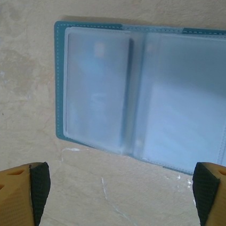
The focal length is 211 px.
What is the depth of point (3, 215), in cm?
6.2
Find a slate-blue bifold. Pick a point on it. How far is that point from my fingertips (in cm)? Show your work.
Where the fingertips would meet: pixel (120, 172), depth ≈ 9.4 cm
Slate-blue bifold: pixel (163, 93), depth ≈ 14.8 cm
Forward = object depth - fingertip depth = 14.8 - 9.4 = 5.4 cm
Right of the fingertips ≈ 3.0 cm
Down from the fingertips ≈ -3.7 cm
Total distance = sqrt(forward^2 + right^2 + down^2) = sqrt(5.4^2 + 3.0^2 + (-3.7)^2) = 7.2 cm
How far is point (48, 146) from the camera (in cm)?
21.0
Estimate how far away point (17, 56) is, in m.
0.201
